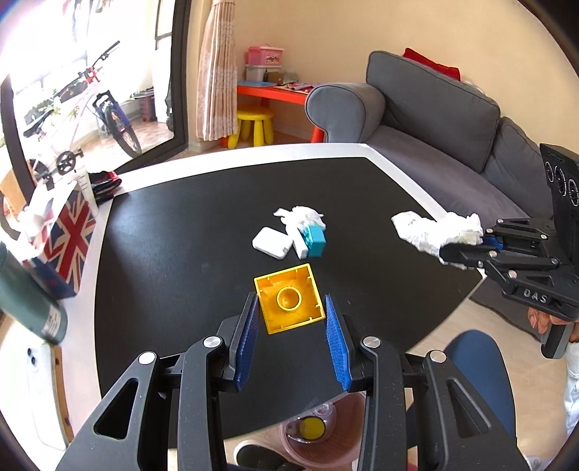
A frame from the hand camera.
The picture puts the pinkish bin at (318, 435) at a depth of 446 millimetres.
When the white flat box at (271, 243) and the spot at pixel (209, 349) are compared by camera distance, the farther is the white flat box at (271, 243).
The camera depth at the grey sofa at (434, 120) is 835 millimetres.
The teal brick at (314, 241) sits 287 millimetres from the camera.
